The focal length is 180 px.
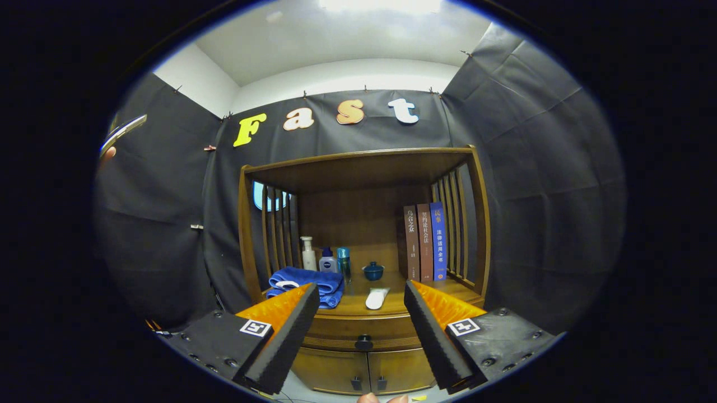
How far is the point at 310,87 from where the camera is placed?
1.260 metres

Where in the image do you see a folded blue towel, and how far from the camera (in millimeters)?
[303, 279], 425 millimeters

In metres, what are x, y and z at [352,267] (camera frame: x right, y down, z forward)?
(-0.038, 0.257, 0.665)

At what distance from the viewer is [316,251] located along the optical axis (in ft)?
2.201

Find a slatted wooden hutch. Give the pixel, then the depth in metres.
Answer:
[358, 162], 0.399 metres

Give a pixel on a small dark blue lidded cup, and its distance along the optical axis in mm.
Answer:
[373, 271], 544 mm

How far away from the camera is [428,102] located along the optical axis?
3.684 ft

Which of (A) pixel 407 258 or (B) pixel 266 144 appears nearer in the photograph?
(A) pixel 407 258

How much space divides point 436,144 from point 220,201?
62.30 inches

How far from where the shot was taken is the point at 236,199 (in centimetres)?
106.0

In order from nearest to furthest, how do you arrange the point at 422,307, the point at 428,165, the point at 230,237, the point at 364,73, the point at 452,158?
the point at 422,307 < the point at 452,158 < the point at 428,165 < the point at 230,237 < the point at 364,73

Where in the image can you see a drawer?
[358,329]

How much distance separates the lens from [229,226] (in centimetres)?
103.4

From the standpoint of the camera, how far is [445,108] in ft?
3.600

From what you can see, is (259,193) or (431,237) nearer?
(431,237)

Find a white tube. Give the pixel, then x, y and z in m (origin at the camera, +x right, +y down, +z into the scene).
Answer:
[376,298], at (0.032, 0.236, 0.374)

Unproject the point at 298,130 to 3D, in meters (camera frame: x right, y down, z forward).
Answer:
(-0.443, -0.625, 1.115)

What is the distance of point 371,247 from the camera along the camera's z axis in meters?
0.667

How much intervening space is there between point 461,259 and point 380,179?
36.8 cm

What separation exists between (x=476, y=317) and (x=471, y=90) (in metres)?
1.349

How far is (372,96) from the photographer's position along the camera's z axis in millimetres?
1146

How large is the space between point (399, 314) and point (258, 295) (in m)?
0.332
